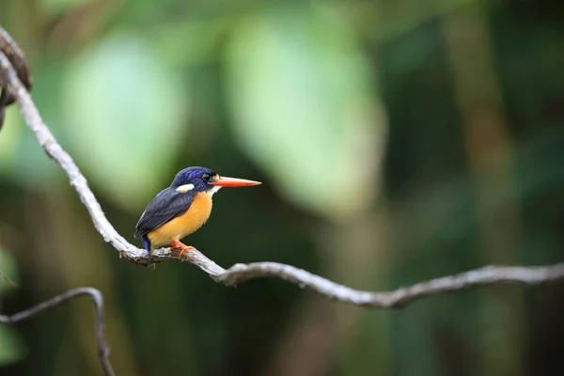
<question>Does a 9cm opening suffice to grasp the kingfisher across its width?
A. No
B. Yes</question>
<answer>B.</answer>
